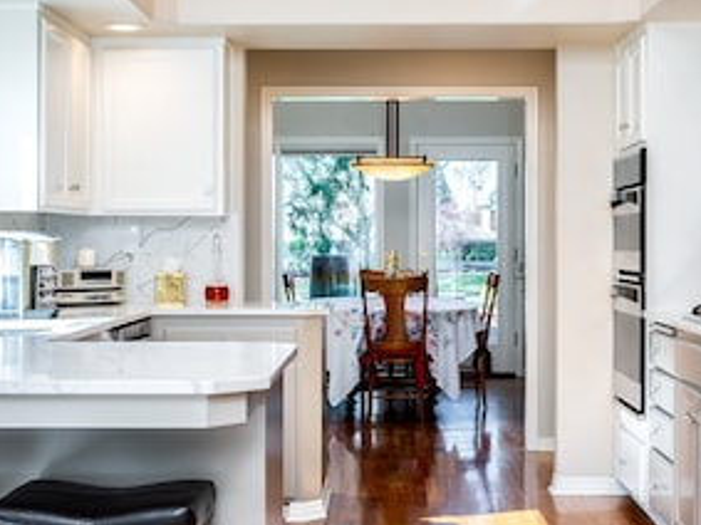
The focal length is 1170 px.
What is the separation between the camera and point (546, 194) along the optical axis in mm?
6435

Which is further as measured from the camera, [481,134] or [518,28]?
[481,134]

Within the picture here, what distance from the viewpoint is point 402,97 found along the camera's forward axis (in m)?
6.67

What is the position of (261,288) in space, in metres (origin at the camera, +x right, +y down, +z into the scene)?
(-0.49, 0.14, 6.47)

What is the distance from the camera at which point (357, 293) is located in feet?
32.0

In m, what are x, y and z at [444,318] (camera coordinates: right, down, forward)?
(0.61, 0.36, 7.50)

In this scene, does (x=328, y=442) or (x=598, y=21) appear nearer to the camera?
(x=598, y=21)

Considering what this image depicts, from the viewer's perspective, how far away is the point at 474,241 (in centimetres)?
995

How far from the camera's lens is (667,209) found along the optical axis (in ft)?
16.2

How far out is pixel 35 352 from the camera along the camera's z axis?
3171 millimetres

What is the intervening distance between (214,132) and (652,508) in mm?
2569

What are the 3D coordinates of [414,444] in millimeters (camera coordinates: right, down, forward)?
(375, 1053, 6780)

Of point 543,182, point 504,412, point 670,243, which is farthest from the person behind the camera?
point 504,412

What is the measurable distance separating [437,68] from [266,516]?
412cm

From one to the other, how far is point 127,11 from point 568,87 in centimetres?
206

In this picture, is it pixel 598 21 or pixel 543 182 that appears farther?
pixel 543 182

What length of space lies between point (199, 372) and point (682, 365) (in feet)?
7.25

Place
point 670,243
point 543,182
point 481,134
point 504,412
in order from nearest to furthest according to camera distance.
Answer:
1. point 670,243
2. point 543,182
3. point 504,412
4. point 481,134

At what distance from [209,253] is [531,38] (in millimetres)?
1846

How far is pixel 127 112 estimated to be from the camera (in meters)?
5.47

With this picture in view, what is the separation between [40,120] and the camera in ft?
15.4

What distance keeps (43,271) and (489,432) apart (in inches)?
132

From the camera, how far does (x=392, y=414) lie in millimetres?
7881
